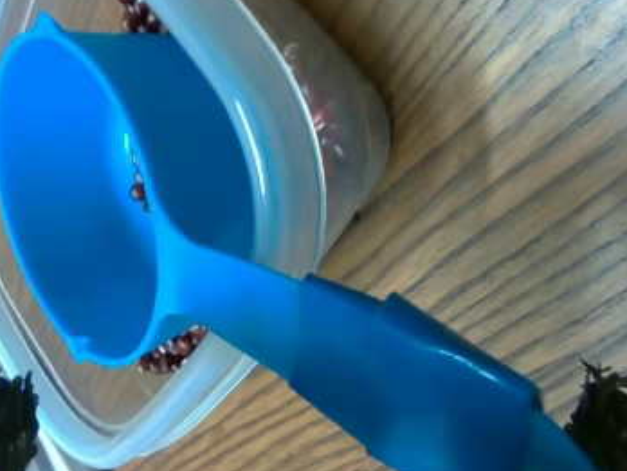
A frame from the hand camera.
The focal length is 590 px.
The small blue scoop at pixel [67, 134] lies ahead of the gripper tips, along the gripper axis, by 9 cm.
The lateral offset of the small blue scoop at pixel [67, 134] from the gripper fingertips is 7 cm to the left.
